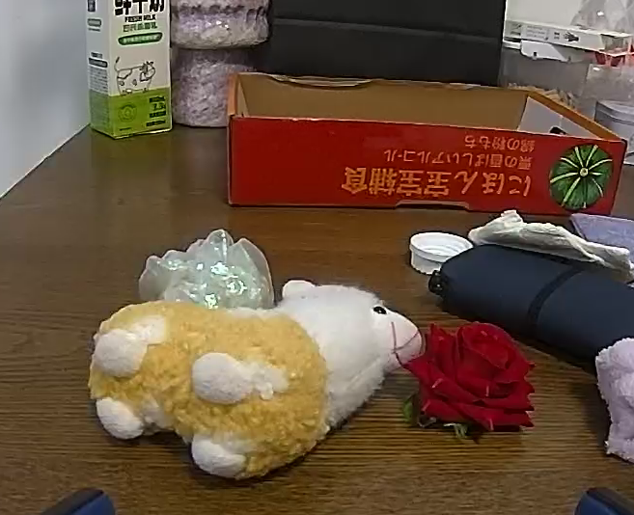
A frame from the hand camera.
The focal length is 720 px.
### Point x=51, y=111 or point x=8, y=363: which one is nearer the camera? Reply in plain English.
Point x=51, y=111 and point x=8, y=363 differ in depth, and the closer of them is point x=8, y=363.

### Estimate the camera's range to point x=348, y=52. No need to be exact. Reply in plain English.
Seen from the camera, point x=348, y=52 lies at a depth of 764 millimeters.

### Along the viewing direction, how far away is point x=341, y=17? No need to be exact. Reply in plain English.
The photo places point x=341, y=17 at a depth of 751 millimeters.

### What is the direct line distance between point x=51, y=111 and point x=409, y=57? No need to be exact. Reply in plain English.
From point x=51, y=111 to point x=409, y=57 it is 471 millimeters.

### How far does the camera sit from point x=409, y=57? No need to be exact. Reply in plain English.
The range from the camera to point x=409, y=57 is 763 millimeters.

